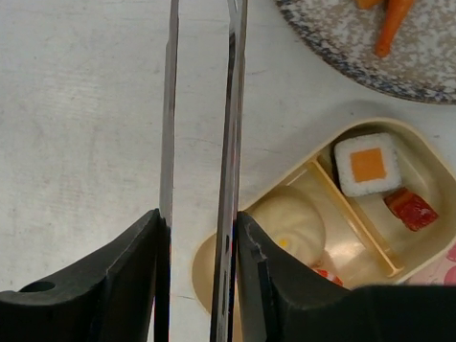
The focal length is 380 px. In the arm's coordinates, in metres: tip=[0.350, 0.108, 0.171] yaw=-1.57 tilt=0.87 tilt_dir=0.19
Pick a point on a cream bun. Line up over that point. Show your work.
Cream bun: pixel (290, 221)
Spot straight below the gripper: (246, 193)
Error right in the image ≈ 0.035 m
Error up in the image ≈ -0.015 m
Image right, in the arm's axes = (cos(yaw), sin(yaw)) = (cos(-1.57), sin(-1.57)) = (0.001, -1.000)
Image up, in the arm's axes = (-sin(yaw), cos(yaw)) = (1.000, 0.001)
Move = error right · image right + error up · image up = 0.035 · (0.001, -1.000) + (-0.015) · (1.000, 0.001) = (-0.015, -0.035) m
Goal = tip + move = (0.350, 0.108) + (-0.015, -0.035) = (0.335, 0.073) m
Length of the move = √((-0.015)² + (-0.035)²) = 0.038 m
Lined up before moving (within 0.02 m)? 0.038 ≥ 0.02, so no
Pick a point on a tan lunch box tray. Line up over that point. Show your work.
Tan lunch box tray: pixel (444, 184)
Spot straight below the gripper: (246, 193)
Error right in the image ≈ 0.133 m
Error up in the image ≈ 0.012 m
Image right, in the arm's axes = (cos(yaw), sin(yaw)) = (cos(-1.57), sin(-1.57)) = (0.001, -1.000)
Image up, in the arm's axes = (-sin(yaw), cos(yaw)) = (1.000, 0.001)
Move = error right · image right + error up · image up = 0.133 · (0.001, -1.000) + 0.012 · (1.000, 0.001) = (0.012, -0.133) m
Goal = tip + move = (0.350, 0.108) + (0.012, -0.133) = (0.362, -0.025) m
Length of the move = √(0.012² + (-0.133)²) = 0.134 m
Lined up before moving (within 0.02 m)? 0.134 ≥ 0.02, so no
